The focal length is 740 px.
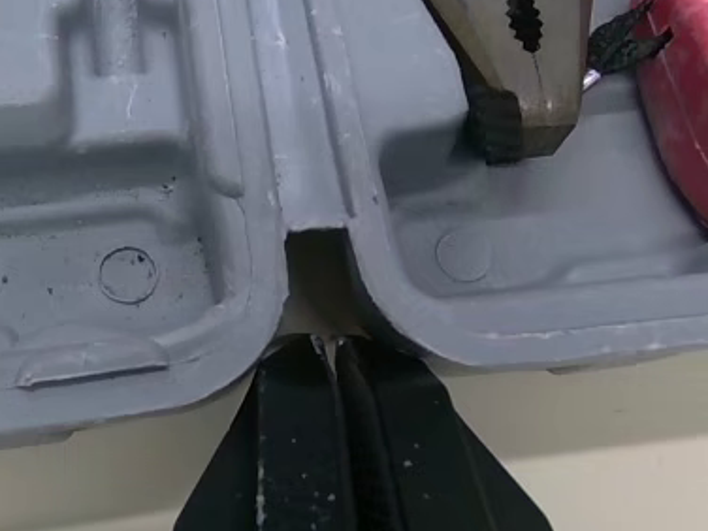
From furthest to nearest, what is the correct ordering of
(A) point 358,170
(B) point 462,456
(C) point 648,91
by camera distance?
(C) point 648,91
(A) point 358,170
(B) point 462,456

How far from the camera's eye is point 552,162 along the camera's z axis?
11.1cm

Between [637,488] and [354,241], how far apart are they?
5.3 cm

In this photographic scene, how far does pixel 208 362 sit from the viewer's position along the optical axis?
0.245 ft

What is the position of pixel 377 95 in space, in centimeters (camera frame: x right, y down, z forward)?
(0.3, -2.2, 9.7)

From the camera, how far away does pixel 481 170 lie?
10.9 centimetres

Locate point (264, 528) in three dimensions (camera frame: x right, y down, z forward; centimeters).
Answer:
(-0.8, 2.2, 6.1)

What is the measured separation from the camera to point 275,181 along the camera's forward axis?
0.086m

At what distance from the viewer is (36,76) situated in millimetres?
91

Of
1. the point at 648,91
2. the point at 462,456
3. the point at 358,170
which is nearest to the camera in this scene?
the point at 462,456

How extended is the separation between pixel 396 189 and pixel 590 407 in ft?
0.133

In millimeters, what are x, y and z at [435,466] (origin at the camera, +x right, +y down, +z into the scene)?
(8, 19, 69)

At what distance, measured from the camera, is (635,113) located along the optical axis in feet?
0.387

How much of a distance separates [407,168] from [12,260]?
0.054 meters

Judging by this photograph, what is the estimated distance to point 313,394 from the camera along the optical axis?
0.256ft

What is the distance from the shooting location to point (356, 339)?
0.296ft

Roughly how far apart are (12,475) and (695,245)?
3.88 inches

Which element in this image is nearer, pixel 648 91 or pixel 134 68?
pixel 134 68

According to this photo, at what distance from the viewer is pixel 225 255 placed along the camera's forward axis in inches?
3.21

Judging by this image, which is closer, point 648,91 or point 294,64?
point 294,64

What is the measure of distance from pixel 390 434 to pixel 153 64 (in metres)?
0.057

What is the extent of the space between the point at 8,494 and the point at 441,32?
8.3 cm
